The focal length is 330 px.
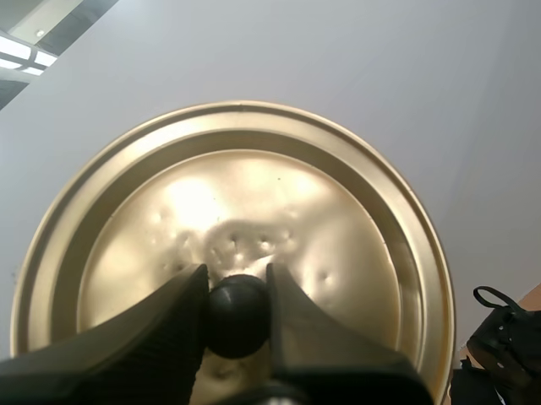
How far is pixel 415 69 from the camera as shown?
1.507 feet

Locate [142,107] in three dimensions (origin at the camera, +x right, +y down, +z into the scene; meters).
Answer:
(-0.164, -0.115, 0.401)

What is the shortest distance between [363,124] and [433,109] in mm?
112

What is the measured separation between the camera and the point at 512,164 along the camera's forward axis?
538 millimetres

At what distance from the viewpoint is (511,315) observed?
0.325 meters

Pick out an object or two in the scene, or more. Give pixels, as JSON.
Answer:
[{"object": "dented gold lid", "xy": [254, 212]}]

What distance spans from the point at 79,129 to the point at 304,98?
28.3cm

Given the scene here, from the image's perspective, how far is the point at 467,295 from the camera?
23.55 inches

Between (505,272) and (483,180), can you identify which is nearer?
(483,180)

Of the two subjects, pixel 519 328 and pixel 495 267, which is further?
pixel 495 267

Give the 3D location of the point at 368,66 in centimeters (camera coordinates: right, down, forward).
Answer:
(12.5, -18.4, 44.4)

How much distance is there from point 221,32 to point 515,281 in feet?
2.170

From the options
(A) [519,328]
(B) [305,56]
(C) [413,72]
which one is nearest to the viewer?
(A) [519,328]

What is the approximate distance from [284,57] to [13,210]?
39.1 centimetres

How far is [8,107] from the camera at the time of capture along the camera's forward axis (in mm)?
374

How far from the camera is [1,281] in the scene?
0.428 meters

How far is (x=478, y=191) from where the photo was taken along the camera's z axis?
539 mm

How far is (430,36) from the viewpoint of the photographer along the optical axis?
451 millimetres
